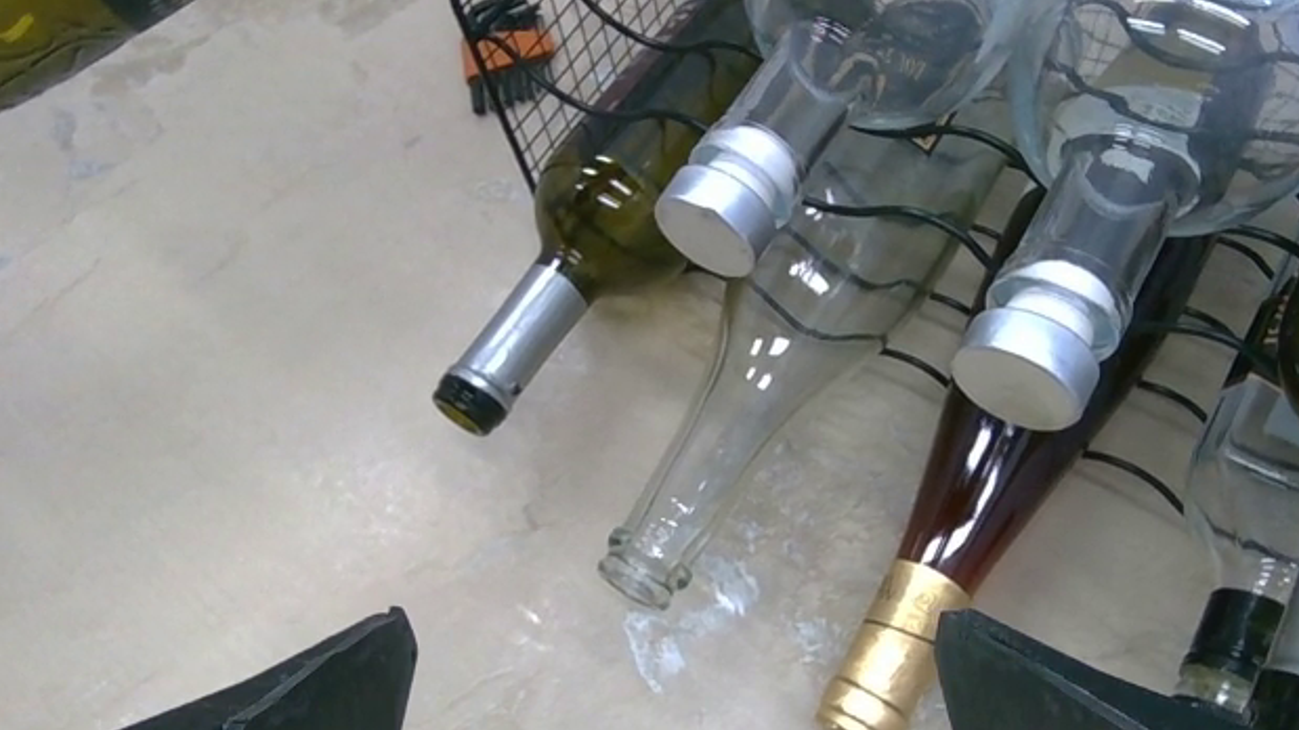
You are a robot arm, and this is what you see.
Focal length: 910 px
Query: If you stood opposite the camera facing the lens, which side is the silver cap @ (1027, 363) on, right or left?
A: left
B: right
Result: A
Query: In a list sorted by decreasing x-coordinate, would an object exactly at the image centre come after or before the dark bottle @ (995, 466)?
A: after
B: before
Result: A
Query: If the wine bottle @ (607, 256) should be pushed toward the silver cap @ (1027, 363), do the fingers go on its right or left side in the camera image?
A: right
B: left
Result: B
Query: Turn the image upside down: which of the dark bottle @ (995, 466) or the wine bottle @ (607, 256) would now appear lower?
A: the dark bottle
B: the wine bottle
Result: B
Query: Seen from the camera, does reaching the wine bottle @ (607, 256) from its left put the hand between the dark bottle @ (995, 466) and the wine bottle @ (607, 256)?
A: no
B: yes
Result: A
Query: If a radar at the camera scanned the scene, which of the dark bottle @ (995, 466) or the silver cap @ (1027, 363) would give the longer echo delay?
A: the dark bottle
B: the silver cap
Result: A
